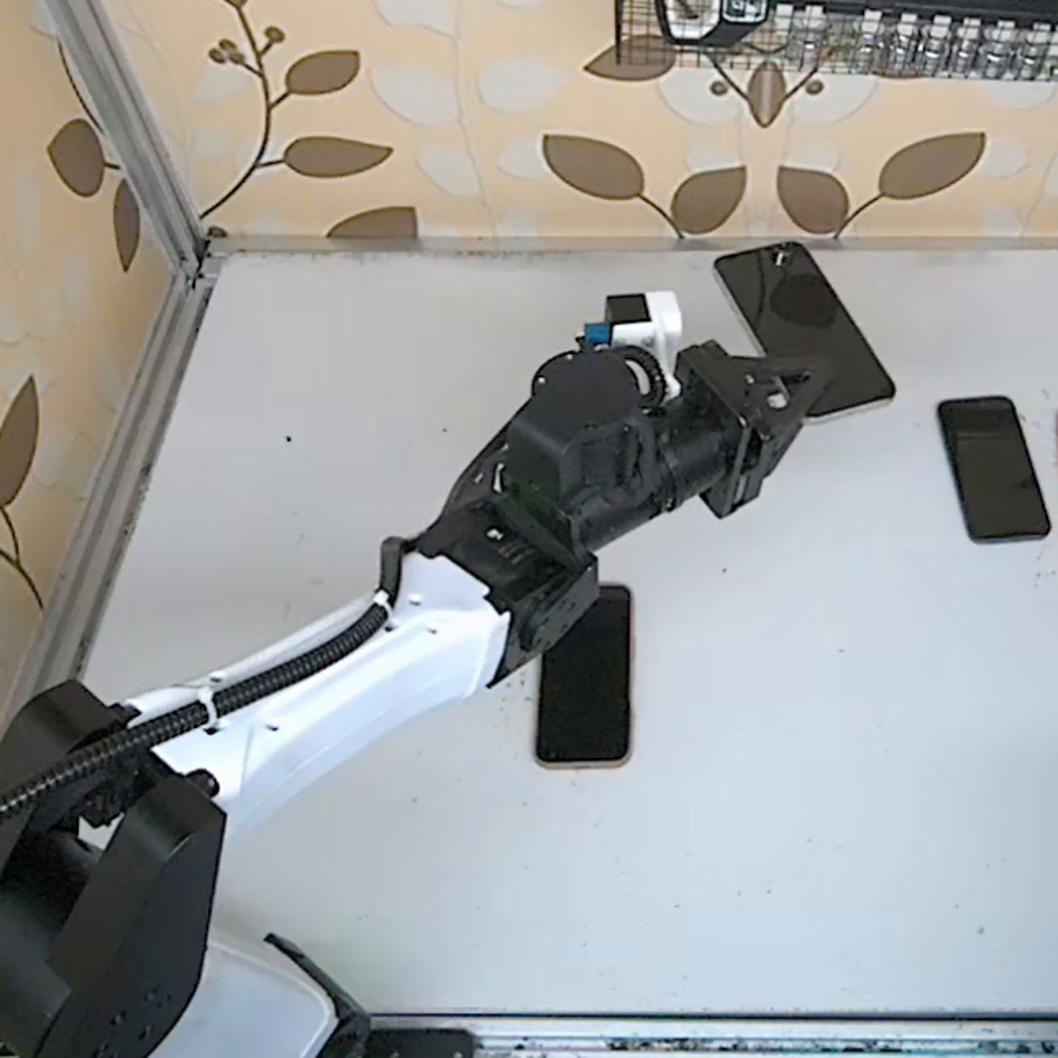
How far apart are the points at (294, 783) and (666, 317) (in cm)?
36.9
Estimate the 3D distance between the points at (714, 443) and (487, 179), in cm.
59.8
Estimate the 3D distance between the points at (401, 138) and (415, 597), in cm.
69.8
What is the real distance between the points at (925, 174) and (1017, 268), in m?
0.142
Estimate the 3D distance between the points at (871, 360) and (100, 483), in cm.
74.8
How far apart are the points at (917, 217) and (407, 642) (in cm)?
82.3
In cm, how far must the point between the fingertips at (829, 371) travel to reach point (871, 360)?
3.3
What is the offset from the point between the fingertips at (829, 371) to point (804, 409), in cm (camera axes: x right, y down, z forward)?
-1.9, 2.2, -3.7
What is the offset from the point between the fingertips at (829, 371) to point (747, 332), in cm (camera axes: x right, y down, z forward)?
-5.1, -2.5, 1.6
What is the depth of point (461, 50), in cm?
109.1
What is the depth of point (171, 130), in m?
1.169
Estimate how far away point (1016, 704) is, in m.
0.922
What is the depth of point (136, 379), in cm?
118.9
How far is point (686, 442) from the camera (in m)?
0.686
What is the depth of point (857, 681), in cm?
93.5
